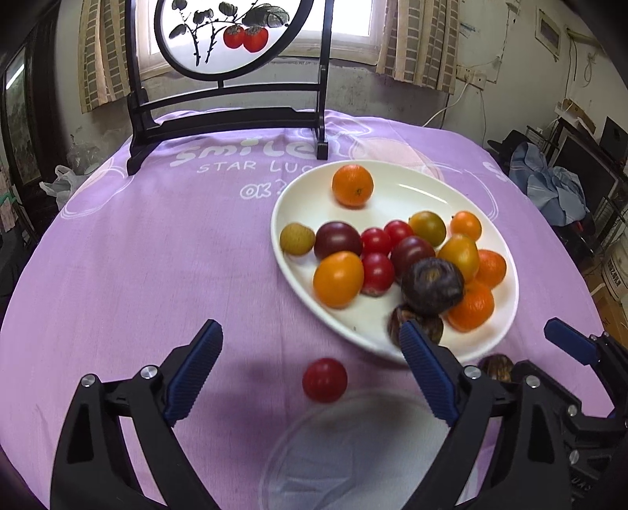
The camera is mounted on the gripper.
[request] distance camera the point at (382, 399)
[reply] Approximately 142 mm
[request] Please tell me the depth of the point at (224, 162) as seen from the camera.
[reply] Approximately 317 mm
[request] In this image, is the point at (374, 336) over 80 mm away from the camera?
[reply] Yes
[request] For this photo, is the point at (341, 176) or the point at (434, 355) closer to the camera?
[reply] The point at (434, 355)
